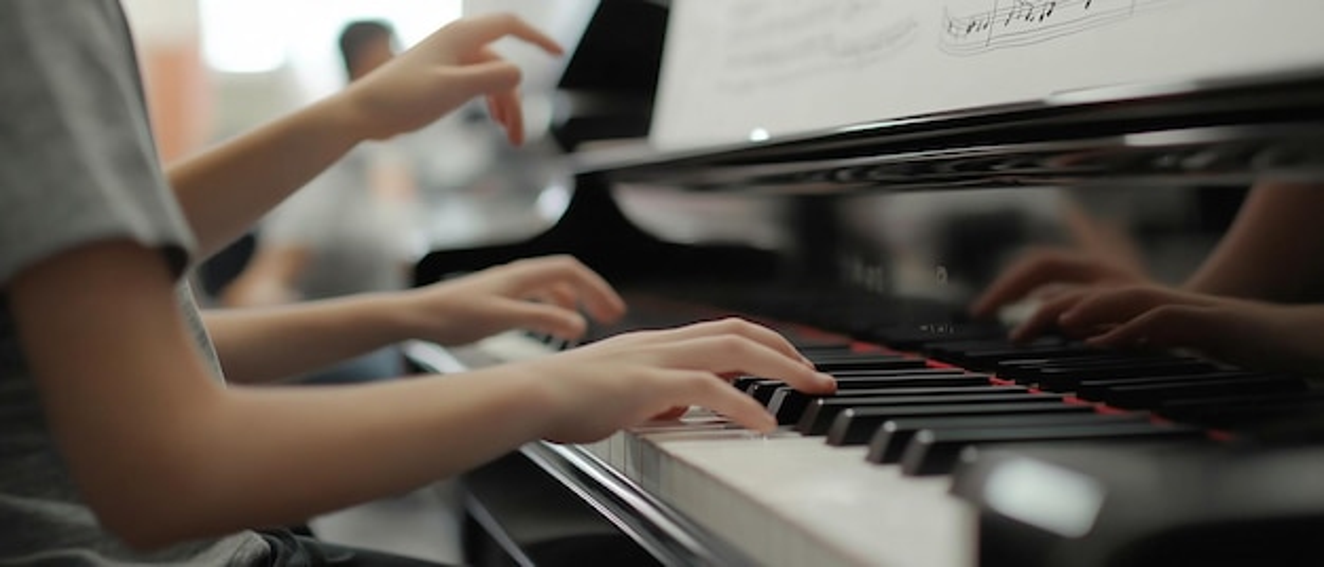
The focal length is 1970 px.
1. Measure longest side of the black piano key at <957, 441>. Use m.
0.090
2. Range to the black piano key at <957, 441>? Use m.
0.587
